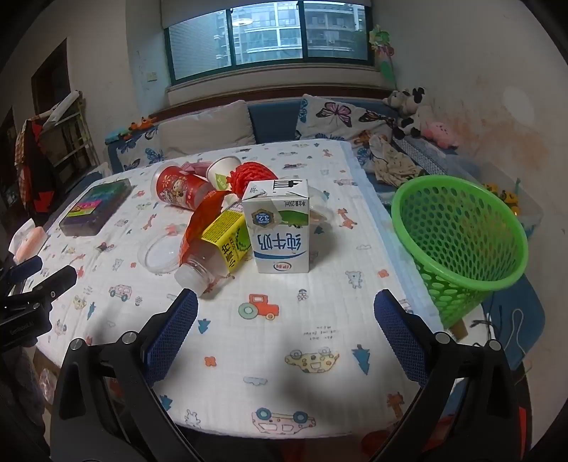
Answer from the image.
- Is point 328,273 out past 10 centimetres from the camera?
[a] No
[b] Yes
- [b]
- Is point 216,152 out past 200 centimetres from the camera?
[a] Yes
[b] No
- [b]
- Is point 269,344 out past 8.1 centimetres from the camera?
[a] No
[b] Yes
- [b]
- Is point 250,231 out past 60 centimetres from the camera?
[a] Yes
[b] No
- [b]
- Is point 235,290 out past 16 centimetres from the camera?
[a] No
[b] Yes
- [b]
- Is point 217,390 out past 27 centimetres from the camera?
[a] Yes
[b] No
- [b]
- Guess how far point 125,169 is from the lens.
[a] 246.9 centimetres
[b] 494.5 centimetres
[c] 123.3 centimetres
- [c]
